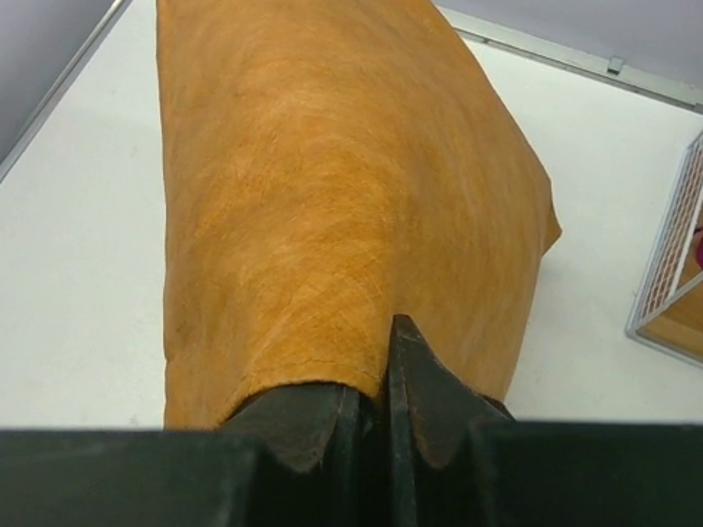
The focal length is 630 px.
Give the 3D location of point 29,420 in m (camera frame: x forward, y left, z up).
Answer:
(0.513, 0.255, -0.125)

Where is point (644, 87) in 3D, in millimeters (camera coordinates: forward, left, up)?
(605, -294, 177)

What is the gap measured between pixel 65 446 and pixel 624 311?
54.4 cm

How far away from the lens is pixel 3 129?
630 millimetres

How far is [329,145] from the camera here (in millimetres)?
137

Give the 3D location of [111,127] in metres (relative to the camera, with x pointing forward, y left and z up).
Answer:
(0.613, 0.230, 0.131)

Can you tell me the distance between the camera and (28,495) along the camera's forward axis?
0.033 meters

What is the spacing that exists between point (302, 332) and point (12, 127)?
25.11 inches

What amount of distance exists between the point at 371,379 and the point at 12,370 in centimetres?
51.5

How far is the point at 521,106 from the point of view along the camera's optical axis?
601mm

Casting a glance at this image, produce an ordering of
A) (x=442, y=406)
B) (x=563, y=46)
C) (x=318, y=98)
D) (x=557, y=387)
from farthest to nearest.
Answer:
(x=563, y=46) → (x=557, y=387) → (x=318, y=98) → (x=442, y=406)

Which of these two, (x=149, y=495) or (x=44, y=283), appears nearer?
(x=149, y=495)

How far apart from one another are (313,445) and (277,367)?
3.2cm

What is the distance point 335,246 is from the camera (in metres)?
0.120

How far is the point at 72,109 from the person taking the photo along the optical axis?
62.3 centimetres

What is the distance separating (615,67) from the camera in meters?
0.616

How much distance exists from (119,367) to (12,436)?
52.5 centimetres

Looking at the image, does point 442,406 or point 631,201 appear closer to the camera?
point 442,406

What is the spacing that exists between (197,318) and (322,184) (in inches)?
1.52

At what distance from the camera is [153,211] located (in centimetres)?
57.6

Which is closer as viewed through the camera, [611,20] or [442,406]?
[442,406]

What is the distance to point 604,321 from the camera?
0.516 meters

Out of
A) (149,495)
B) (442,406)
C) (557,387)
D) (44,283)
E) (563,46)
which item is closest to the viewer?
(149,495)
